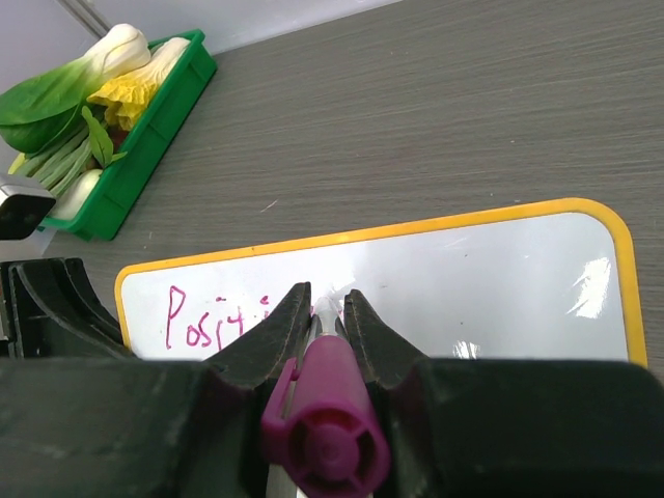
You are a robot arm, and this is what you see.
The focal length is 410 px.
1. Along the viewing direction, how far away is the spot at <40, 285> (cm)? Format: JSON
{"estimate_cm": 26.5}
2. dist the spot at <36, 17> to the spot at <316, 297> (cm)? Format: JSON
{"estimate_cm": 77.8}
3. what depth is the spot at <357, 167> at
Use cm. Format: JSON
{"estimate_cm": 42.3}
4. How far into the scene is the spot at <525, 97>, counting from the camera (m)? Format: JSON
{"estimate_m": 0.372}
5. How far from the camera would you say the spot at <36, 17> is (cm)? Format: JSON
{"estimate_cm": 66.7}
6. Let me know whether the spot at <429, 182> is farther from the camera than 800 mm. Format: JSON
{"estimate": false}
